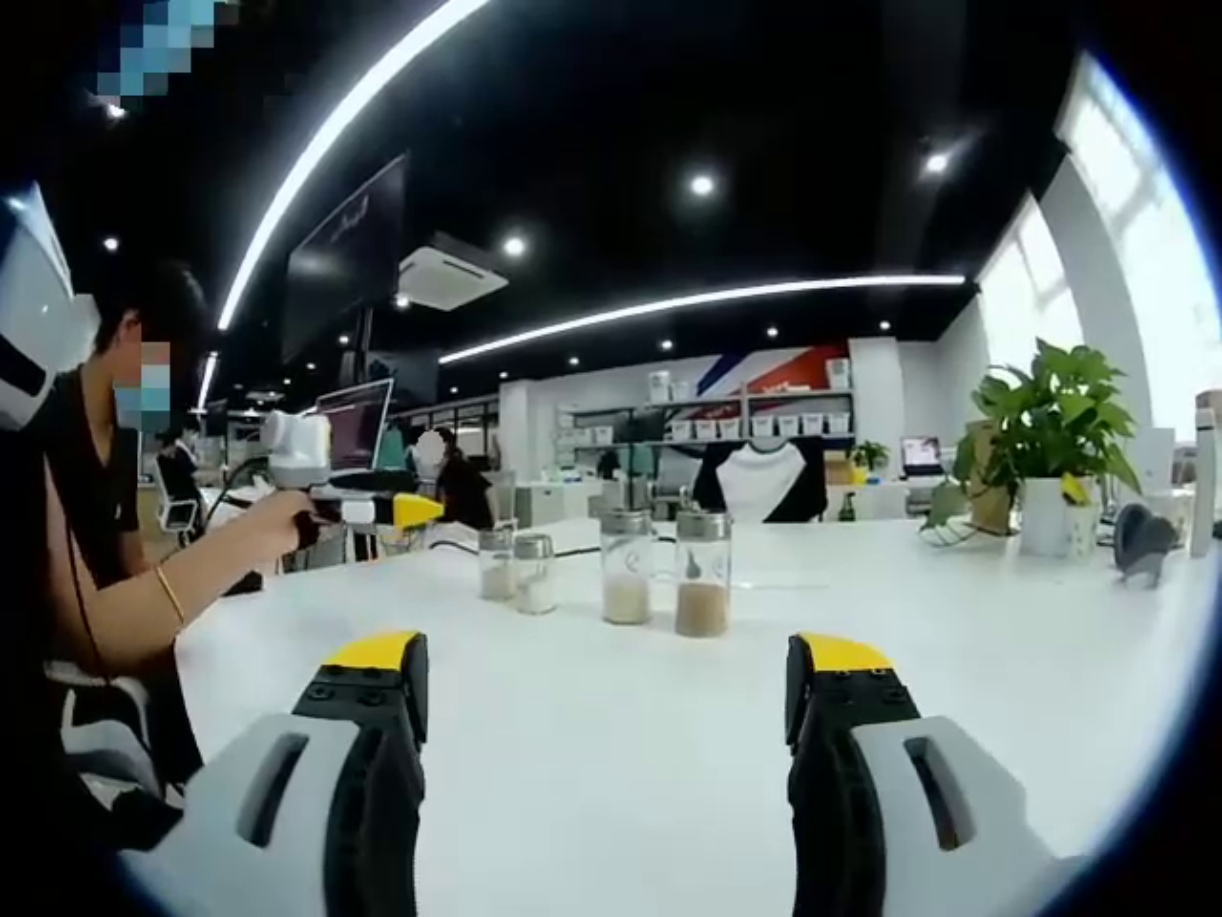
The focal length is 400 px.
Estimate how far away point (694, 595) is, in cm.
36.7
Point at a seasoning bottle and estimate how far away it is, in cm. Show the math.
Position in the image: (701, 562)
Opposite edges: (676, 575), (730, 575)
Apparent size = 730 - 676 = 54 px
True size ≈ 5.2 cm
Distance = focal length · true size / apparent size = 400 · 5.2 / 54 = 38.5 cm
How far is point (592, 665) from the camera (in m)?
0.313
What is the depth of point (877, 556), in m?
0.579
